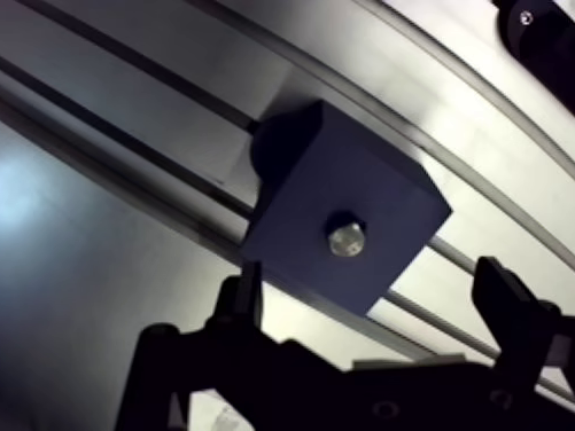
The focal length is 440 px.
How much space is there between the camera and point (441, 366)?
0.10m

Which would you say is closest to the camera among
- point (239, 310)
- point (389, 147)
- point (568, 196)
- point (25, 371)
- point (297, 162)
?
point (239, 310)

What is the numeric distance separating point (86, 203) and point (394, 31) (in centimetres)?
22.2

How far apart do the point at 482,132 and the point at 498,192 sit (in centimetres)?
4.5

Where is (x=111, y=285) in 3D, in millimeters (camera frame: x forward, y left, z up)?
(301, 128, -51)

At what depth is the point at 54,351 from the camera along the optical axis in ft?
1.11

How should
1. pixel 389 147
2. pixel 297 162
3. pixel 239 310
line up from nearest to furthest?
pixel 239 310
pixel 297 162
pixel 389 147

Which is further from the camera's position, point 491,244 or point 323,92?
point 491,244

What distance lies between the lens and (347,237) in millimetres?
197

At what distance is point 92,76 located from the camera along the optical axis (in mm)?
250

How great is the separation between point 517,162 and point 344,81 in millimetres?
122

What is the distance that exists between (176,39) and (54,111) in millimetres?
100

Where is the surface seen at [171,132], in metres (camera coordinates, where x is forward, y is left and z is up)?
(0.263, 0.072, 0.051)

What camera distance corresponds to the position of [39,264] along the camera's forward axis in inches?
11.78

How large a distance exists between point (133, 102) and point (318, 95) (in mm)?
114

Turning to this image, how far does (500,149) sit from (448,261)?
0.09 m

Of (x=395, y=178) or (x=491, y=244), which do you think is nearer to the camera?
(x=395, y=178)

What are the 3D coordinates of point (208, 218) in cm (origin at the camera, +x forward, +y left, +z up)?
(28.8, 5.2, -0.2)

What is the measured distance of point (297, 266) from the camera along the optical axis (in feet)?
0.70

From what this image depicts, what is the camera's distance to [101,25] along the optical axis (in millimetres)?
236

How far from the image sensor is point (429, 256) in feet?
0.94

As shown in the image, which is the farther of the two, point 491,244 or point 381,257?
point 491,244

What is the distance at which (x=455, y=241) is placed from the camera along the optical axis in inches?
10.99
